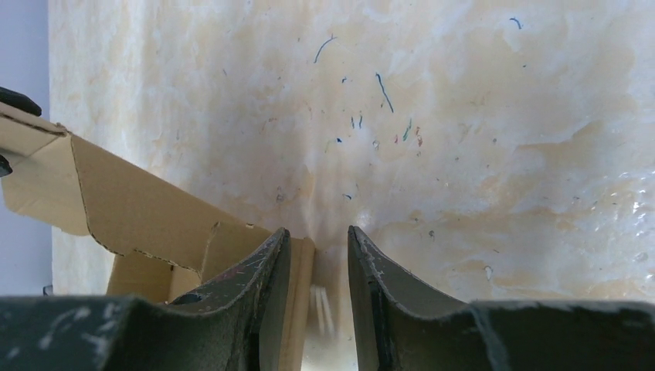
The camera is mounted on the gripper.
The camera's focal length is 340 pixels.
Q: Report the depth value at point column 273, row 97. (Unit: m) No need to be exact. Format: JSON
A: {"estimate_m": 0.24}
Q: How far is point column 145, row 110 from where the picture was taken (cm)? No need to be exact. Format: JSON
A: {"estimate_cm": 37}
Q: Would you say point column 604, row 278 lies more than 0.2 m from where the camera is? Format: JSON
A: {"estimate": false}
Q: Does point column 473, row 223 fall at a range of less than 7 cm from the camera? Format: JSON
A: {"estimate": false}
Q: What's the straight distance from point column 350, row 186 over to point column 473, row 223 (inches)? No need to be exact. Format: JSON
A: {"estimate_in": 3}
